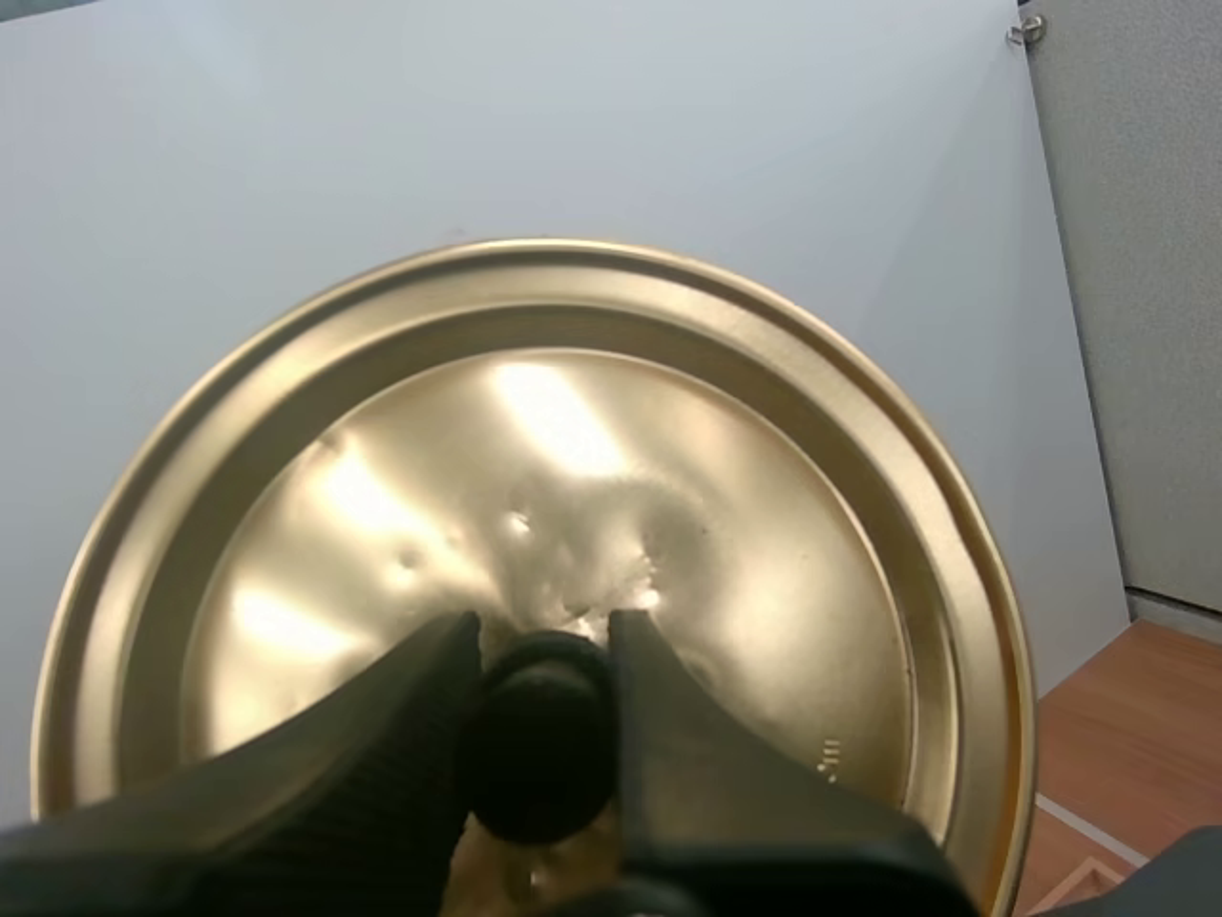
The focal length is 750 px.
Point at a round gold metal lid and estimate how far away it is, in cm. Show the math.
Location: (531, 434)
Edge pixels: (106, 506), (1012, 600)
Size in the image = sqrt((1012 - 106)**2 + (600 - 506)**2) = 911 px
True size ~ 16.2 cm
Distance = focal length * true size / size in the image = 750 * 16.2 / 911 = 13.3 cm
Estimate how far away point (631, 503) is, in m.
0.140
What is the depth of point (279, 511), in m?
0.138
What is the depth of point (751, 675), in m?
0.138
